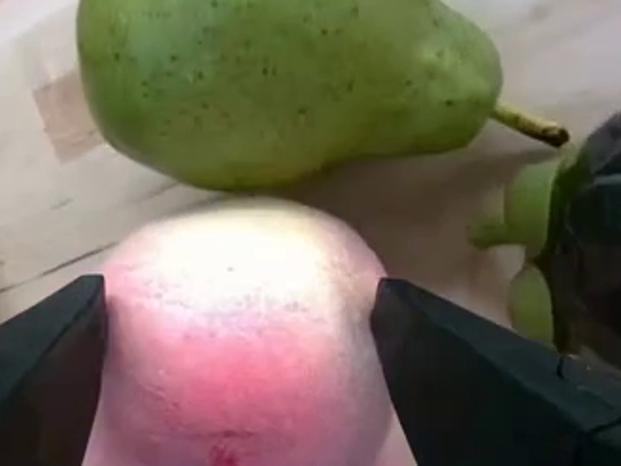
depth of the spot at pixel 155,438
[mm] About 102 millimetres from the camera.
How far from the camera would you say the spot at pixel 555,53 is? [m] Approximately 0.155 metres.
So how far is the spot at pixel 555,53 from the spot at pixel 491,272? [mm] About 54 millimetres, straight-line.
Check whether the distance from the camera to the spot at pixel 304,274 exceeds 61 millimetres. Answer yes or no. yes
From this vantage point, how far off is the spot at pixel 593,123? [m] Approximately 0.156 metres.
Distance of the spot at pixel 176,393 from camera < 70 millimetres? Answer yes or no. no
